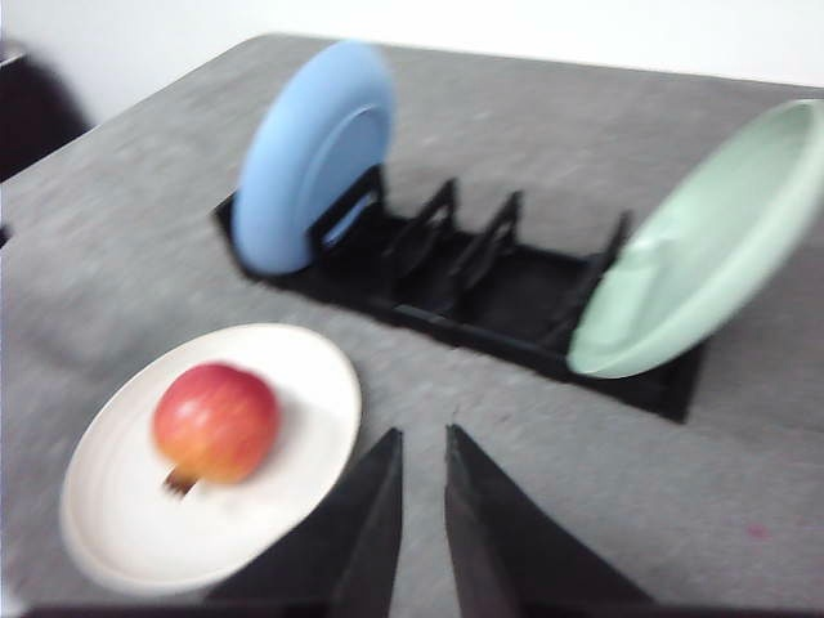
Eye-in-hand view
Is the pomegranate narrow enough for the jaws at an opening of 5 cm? No.
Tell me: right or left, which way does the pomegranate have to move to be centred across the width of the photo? Right.
